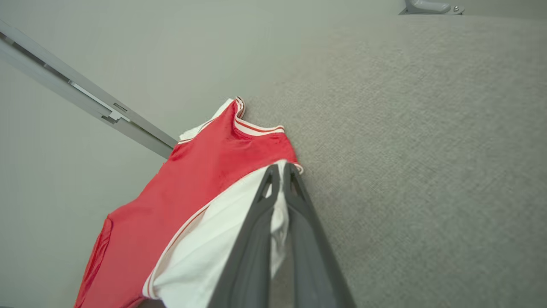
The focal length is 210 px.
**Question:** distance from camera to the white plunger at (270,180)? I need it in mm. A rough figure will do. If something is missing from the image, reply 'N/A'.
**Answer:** N/A

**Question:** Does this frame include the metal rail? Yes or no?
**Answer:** Yes.

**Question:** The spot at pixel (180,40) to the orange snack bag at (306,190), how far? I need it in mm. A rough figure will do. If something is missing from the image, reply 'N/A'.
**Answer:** N/A

